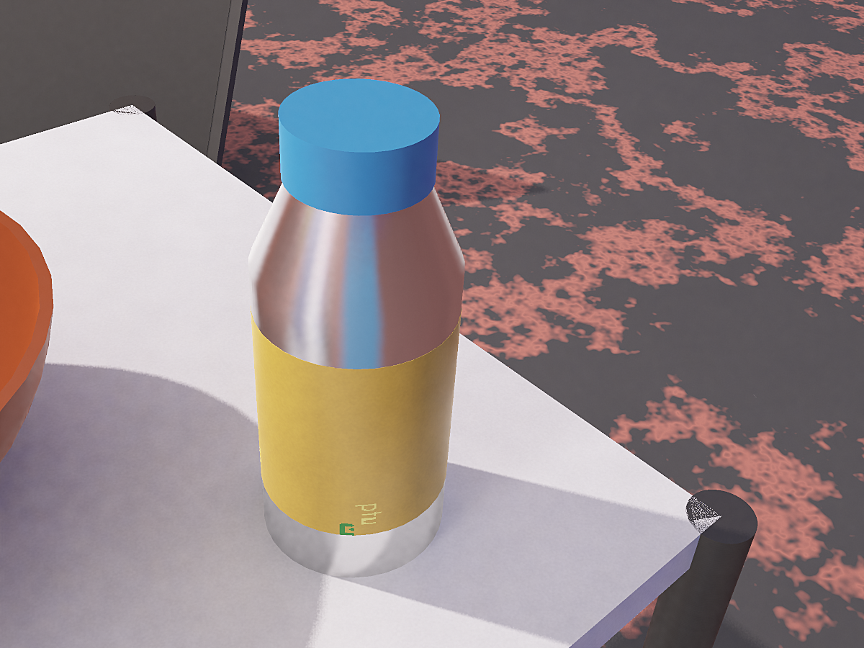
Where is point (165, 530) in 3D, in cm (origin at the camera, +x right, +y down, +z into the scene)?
(-6.4, 5.0, 24.8)

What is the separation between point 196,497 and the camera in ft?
0.843

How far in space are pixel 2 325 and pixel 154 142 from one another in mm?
154

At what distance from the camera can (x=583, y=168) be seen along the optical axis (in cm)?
89.6

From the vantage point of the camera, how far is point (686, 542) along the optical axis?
25.4cm

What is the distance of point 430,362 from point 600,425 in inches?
17.60

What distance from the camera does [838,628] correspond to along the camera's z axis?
0.529 meters

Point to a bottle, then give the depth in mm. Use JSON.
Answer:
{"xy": [355, 330], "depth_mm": 195}

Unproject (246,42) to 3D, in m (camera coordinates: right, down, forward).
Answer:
(-0.192, -0.292, 1.067)

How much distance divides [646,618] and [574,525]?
29.8 cm

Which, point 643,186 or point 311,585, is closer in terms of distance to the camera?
point 311,585

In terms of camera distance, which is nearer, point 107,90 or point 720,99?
point 107,90

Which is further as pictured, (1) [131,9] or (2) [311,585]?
(1) [131,9]

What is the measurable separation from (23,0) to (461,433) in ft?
2.183

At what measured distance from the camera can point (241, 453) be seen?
270 millimetres

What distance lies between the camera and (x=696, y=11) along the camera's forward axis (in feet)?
3.964

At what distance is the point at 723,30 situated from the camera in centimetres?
116.7

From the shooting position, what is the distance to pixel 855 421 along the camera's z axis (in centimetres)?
65.5
